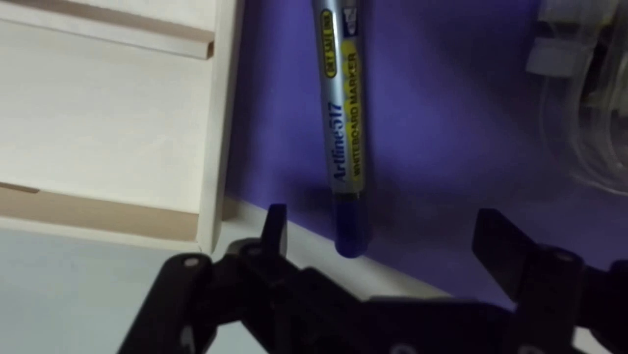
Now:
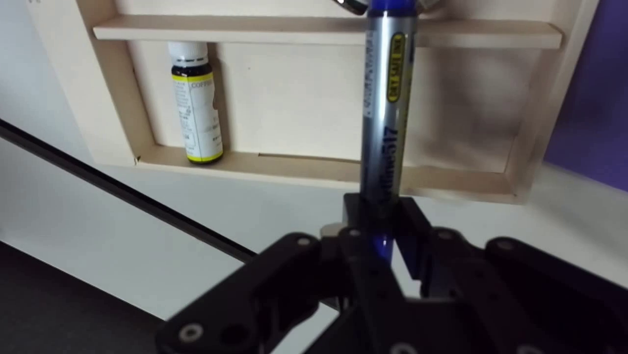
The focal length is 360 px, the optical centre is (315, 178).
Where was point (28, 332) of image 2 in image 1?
out of view
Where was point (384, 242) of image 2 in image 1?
moved
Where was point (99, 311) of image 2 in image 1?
out of view
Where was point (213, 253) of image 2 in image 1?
out of view
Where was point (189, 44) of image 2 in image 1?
out of view
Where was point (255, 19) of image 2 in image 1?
out of view
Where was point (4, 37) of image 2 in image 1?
out of view
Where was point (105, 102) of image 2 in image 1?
out of view
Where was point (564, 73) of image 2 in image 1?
[219, 91]
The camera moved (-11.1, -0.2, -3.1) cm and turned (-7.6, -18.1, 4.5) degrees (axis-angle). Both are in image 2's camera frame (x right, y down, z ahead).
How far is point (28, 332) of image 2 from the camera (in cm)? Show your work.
Same point in image 1: out of view, so can't triangulate
Depth by eye ≈ 37.4 cm
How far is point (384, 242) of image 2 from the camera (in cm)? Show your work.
Same point in image 1: it moved, so can't triangulate
Depth by eye ≈ 16.8 cm
